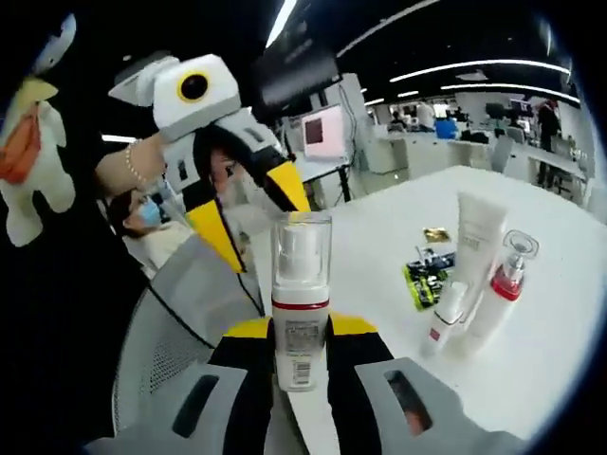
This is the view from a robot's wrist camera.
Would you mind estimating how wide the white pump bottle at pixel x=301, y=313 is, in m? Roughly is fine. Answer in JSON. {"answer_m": 0.03}
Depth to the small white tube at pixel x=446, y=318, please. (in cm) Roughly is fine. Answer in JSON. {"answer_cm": 15}
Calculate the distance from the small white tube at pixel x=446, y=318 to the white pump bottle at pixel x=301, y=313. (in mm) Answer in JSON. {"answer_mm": 161}
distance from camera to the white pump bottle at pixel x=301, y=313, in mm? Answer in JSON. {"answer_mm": 91}
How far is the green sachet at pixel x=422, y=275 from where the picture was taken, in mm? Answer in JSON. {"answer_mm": 310}
